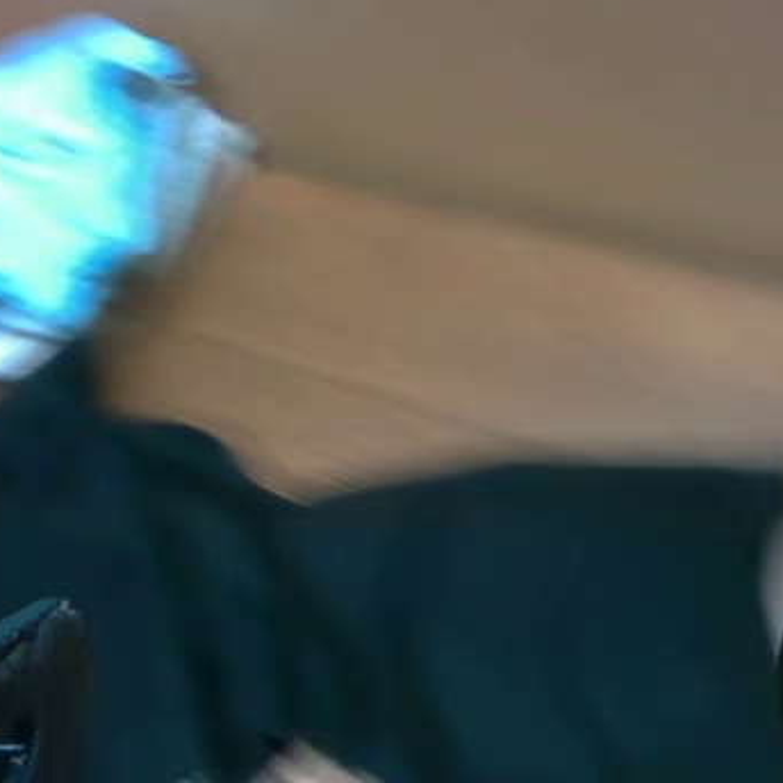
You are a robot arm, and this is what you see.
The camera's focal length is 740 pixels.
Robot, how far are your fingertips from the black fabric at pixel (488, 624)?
295 millimetres in a straight line.
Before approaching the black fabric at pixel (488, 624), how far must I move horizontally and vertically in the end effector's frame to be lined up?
It's 26 millimetres to the right and 201 millimetres down.
